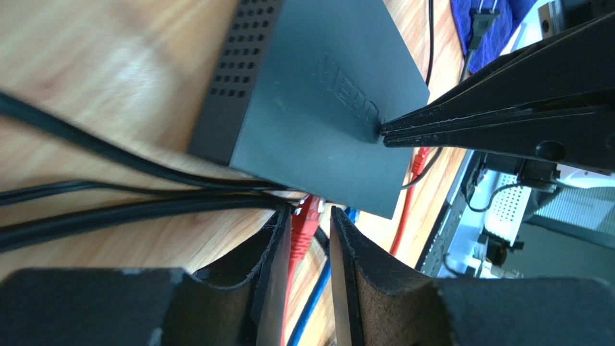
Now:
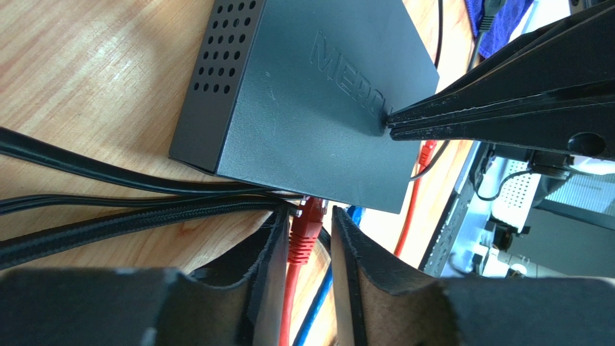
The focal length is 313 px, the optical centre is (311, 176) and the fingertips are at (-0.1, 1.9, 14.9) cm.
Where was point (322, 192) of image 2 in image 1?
[320, 191]
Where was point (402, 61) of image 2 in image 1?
[395, 76]
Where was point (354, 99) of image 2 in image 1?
[351, 109]
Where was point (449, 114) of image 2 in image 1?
[436, 124]
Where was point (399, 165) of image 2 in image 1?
[391, 171]
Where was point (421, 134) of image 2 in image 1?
[411, 141]
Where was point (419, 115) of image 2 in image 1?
[409, 124]
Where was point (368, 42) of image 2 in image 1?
[364, 58]
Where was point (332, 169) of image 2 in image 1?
[330, 171]
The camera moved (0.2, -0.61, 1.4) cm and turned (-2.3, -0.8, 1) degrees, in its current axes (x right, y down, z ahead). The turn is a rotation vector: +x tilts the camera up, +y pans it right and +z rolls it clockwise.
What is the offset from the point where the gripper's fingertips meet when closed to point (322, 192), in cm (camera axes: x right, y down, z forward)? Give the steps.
Same point in image 1: (320, 191)
Lens distortion: small
Corrected for the turn = (320, 191) rotated by (2.3, 0.8, -1) degrees = (325, 178)
Shift in y = 178 - 192 = -14 px
Pixels from centre = 178 - 176 = 2 px
Depth = (focal length * move down - pixels from centre * move ahead) / shift = (313 * (-0.61) - 2 * 1.4) / (-14) = (-190.93 - 2.8) / (-14) = -193.73 / (-14) = 13.8 cm
Right of the camera = (x - centre x) * depth / focal length = (322 - 311) * 13.8 / 313 = 0.5 cm
Down from the camera = (y - centre y) * depth / focal length = (192 - 176) * 13.8 / 313 = 0.7 cm
Offset = (right, down, depth) - fingertips = (0.5, 0.7, 13.8) - (-0.1, 1.9, 14.9) = (0.6, -1.2, -1.1) cm
If I closed now, would that point be between the fingertips? maybe
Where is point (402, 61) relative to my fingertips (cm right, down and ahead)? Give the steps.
Same point in image 1: (395, 76)
Lens distortion: small
Corrected for the turn = (395, 76) rotated by (2.3, 0.8, -1) degrees = (399, 60)
Shift in x = 399 - 402 = -3 px, too small to triangulate
Estimated depth ≈ 16.0 cm
Right of the camera = (x - centre x) * depth / focal length = (402 - 311) * 16.0 / 313 = 4.7 cm
Down from the camera = (y - centre y) * depth / focal length = (61 - 176) * 16.0 / 313 = -5.9 cm
Offset = (right, down, depth) - fingertips = (4.7, -5.9, 16.0) - (-0.1, 1.9, 14.9) = (4.8, -7.8, 1.1) cm
If I closed now, would that point be between the fingertips? no
